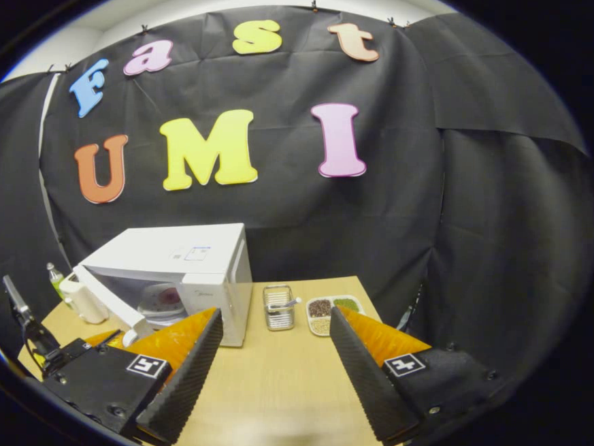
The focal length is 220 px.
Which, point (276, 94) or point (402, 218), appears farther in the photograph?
point (402, 218)

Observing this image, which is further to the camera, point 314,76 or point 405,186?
point 405,186

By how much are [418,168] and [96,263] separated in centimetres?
114.7

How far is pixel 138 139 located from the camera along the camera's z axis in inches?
24.77

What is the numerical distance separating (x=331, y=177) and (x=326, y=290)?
17.64 inches

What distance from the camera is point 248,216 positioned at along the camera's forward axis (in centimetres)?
79.3

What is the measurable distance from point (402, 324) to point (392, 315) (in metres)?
0.169

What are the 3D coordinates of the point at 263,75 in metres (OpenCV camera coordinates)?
(-0.101, -0.637, 0.638)

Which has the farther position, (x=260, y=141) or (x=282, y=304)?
(x=260, y=141)

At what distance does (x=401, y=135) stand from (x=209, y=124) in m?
0.738

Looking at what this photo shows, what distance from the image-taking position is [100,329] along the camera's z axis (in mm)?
370

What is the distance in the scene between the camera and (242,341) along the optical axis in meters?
0.448

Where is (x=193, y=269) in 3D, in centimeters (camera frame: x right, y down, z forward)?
(-20.5, 10.6, 39.2)

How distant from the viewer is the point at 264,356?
0.423 meters

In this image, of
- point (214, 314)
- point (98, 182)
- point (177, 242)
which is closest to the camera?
point (214, 314)

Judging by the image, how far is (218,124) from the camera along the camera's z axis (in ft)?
2.249

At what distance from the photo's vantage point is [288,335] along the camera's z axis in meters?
0.495

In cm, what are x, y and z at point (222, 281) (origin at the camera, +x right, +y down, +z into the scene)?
(-13.4, 12.1, 36.5)

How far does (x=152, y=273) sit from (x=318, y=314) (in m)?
0.441

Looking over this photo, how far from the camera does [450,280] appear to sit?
76.2 centimetres

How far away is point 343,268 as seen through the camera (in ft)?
2.920

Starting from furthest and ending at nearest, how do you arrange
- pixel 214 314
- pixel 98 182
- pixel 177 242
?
pixel 98 182, pixel 177 242, pixel 214 314

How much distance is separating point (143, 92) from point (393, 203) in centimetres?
114.3
